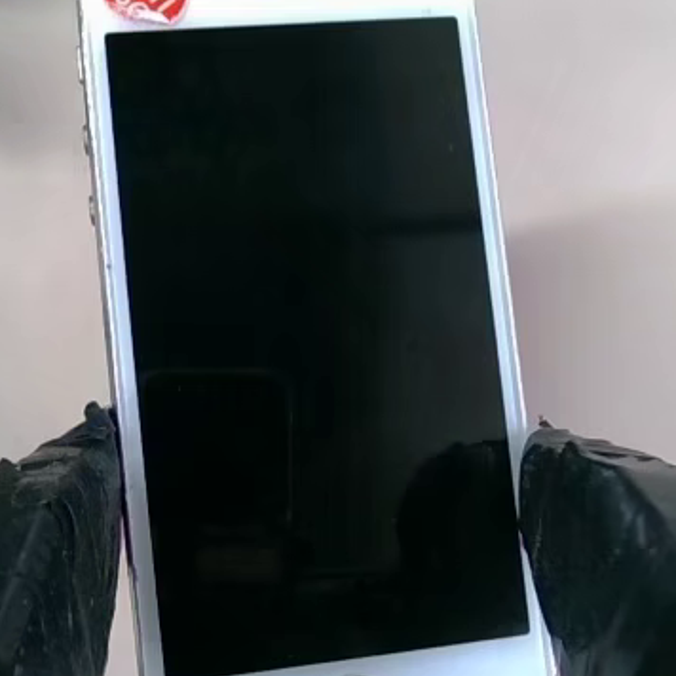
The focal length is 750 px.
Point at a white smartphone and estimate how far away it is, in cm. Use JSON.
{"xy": [319, 405], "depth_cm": 9.9}
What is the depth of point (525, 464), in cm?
9.8
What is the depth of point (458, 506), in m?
0.099
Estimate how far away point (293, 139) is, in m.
0.105
